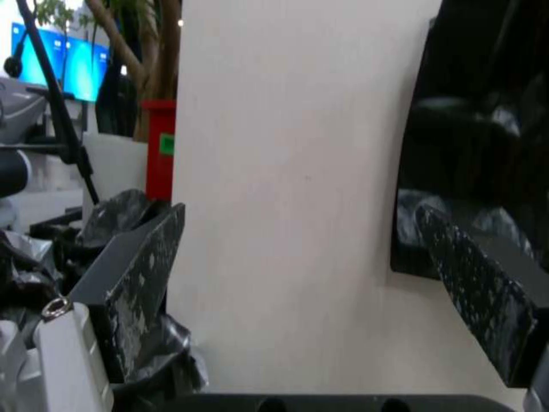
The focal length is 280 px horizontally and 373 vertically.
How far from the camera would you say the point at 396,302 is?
0.49 m

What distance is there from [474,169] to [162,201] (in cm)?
62.5

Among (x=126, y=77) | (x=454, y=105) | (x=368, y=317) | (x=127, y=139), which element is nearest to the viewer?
(x=454, y=105)

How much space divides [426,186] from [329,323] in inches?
9.76

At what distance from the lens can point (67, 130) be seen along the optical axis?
0.78 m

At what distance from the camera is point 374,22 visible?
0.46m

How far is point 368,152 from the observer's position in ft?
1.58

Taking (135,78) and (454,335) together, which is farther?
(135,78)

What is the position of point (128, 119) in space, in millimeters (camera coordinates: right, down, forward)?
(-602, -262, 1140)

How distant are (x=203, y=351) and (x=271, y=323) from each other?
163 millimetres

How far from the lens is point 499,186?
418 millimetres

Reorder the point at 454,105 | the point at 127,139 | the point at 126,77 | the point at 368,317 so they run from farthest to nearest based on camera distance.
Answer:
the point at 126,77 > the point at 127,139 > the point at 368,317 > the point at 454,105

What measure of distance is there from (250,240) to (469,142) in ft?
1.27

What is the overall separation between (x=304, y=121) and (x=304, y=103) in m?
0.02

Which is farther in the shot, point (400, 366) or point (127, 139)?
point (127, 139)

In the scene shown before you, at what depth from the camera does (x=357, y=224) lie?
0.50 meters

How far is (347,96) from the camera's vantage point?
48.3 centimetres

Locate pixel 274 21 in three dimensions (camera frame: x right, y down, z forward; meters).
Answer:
(-0.001, -0.249, 0.503)

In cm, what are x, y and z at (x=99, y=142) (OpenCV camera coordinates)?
(-54.5, -14.5, 85.9)

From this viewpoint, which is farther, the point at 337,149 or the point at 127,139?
the point at 127,139

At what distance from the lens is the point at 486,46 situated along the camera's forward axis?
1.324 ft

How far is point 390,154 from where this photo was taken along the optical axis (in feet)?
1.55

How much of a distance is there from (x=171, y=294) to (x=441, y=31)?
0.61 m
